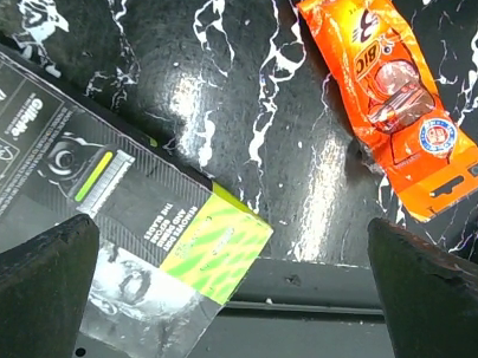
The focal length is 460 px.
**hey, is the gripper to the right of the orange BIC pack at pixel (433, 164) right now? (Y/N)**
N

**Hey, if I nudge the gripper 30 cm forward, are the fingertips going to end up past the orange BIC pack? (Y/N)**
Y

